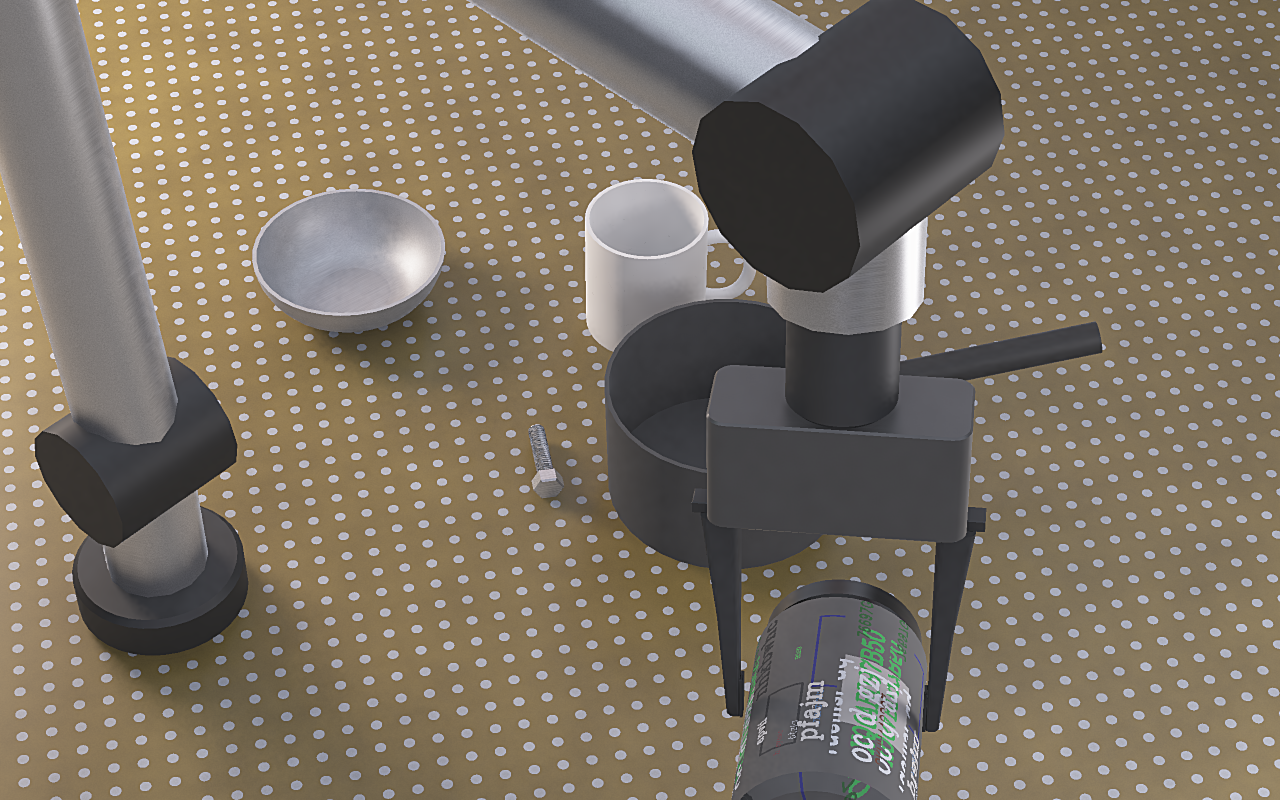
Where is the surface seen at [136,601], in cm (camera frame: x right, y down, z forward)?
(-32.6, 13.1, 162.5)

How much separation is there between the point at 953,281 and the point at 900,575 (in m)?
0.304

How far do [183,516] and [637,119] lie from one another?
2.006ft

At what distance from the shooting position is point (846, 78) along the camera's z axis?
0.966 m

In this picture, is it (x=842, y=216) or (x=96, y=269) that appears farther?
(x=96, y=269)

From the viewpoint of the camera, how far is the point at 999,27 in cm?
213.4

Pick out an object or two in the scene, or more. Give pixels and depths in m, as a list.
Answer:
- bolt (543,463): 1.743 m
- jar (834,699): 1.143 m

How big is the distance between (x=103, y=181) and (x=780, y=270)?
0.562m

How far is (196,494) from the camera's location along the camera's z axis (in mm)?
1611

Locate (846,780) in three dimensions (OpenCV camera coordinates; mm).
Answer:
(91, 167, 1102)

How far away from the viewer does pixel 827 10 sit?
7.054 ft

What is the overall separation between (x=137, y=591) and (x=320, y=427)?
0.216m

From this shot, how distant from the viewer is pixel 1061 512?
1.733 m

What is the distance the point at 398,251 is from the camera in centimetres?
190.5

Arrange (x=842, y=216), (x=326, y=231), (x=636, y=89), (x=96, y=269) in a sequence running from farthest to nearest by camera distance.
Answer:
(x=326, y=231)
(x=96, y=269)
(x=636, y=89)
(x=842, y=216)

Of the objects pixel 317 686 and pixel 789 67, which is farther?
pixel 317 686

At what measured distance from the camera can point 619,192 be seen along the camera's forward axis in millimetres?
1834

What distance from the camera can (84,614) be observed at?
1.640 m
